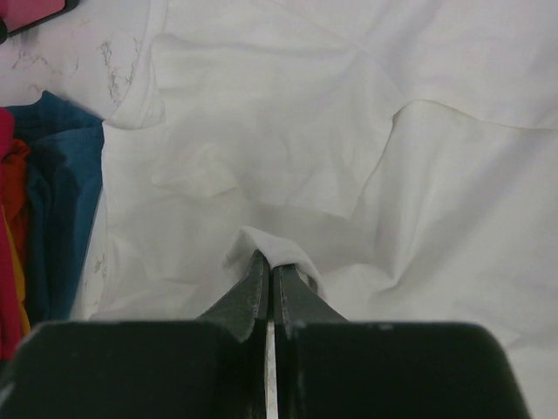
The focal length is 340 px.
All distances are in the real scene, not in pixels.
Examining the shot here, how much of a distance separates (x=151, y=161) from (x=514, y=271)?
0.841ft

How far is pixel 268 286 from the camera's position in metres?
0.104

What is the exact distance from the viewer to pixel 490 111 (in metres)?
0.180

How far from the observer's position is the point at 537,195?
170mm

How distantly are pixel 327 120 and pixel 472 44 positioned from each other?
0.089 meters

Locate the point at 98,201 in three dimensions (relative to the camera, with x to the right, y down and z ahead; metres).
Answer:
(-0.157, -0.008, 0.299)

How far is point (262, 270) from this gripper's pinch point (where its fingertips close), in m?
0.032

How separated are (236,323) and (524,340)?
6.66 inches

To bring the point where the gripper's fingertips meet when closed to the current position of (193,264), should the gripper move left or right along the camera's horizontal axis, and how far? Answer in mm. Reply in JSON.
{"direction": "left", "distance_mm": 61}

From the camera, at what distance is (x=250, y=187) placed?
237 mm

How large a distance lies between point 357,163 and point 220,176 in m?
0.098

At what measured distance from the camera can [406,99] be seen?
198 millimetres

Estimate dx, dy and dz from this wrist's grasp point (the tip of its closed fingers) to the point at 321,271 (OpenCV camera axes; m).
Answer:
(0.029, 0.017, 0.065)

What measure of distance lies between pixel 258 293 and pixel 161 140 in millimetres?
213

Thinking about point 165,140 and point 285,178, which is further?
point 165,140

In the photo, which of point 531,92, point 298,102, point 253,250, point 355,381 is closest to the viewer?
point 355,381

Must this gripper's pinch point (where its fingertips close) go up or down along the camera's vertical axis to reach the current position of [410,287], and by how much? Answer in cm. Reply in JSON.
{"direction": "down", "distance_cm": 2.3}

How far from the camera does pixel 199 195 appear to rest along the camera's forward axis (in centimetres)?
25.4

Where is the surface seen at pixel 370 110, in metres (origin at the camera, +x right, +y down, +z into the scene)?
(0.056, -0.061, 0.206)

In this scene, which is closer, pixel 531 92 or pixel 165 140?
pixel 531 92

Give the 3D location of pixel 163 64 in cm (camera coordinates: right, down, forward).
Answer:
(-9.2, -11.9, 27.5)

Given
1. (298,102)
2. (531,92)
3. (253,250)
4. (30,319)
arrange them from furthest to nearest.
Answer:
(30,319), (298,102), (531,92), (253,250)

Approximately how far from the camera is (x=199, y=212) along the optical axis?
9.99 inches

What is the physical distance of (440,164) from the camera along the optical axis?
0.621ft

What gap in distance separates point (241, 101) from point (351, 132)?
0.084 m

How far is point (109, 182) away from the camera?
0.294 metres
